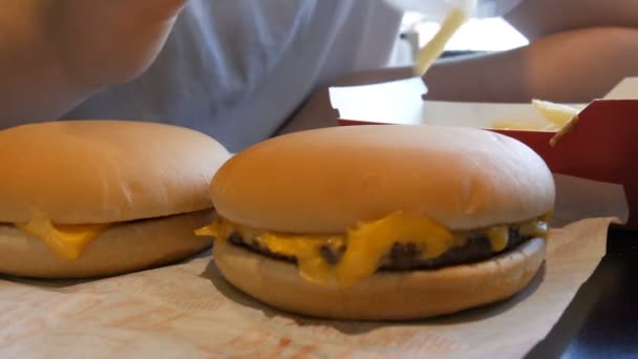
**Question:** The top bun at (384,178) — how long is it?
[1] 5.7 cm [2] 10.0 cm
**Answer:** [2] 10.0 cm

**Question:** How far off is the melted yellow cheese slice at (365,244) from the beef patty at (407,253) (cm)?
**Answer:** 1.4 cm

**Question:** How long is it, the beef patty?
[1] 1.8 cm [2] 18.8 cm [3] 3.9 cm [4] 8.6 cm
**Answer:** [4] 8.6 cm

